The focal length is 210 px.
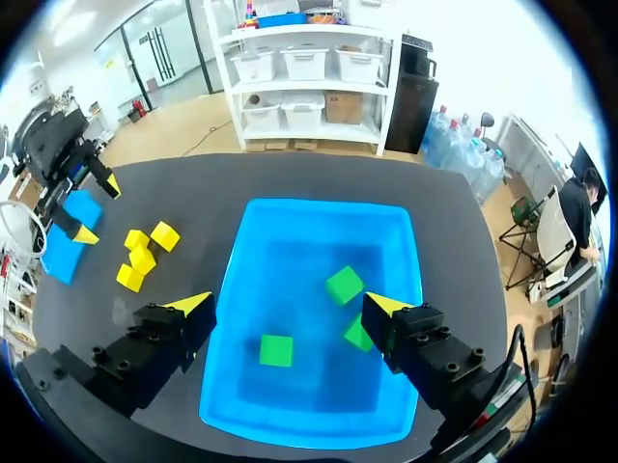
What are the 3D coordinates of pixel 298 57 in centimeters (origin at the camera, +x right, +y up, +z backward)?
(1.3, 102.4, -93.3)

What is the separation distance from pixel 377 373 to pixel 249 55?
1.534 meters

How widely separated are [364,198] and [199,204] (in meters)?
0.267

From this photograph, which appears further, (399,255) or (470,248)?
(470,248)

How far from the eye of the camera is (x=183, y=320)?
0.064 metres

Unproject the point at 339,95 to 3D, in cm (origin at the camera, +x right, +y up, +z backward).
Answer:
(30.5, 92.7, -123.1)

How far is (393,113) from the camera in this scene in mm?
1175

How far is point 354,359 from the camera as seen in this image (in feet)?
0.575

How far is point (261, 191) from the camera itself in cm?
31.8

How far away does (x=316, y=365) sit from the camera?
17.6 centimetres

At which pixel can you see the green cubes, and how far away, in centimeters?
(276, 349), 16.1 centimeters

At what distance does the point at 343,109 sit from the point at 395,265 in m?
1.465

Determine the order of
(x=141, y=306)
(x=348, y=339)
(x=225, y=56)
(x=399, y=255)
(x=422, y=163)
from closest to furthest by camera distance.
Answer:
1. (x=348, y=339)
2. (x=399, y=255)
3. (x=141, y=306)
4. (x=225, y=56)
5. (x=422, y=163)

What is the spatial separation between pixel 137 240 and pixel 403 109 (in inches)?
62.22

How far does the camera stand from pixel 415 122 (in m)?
1.190

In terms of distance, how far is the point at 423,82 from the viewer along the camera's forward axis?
917mm

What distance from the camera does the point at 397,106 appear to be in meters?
1.125

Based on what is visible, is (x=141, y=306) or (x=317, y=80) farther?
(x=317, y=80)
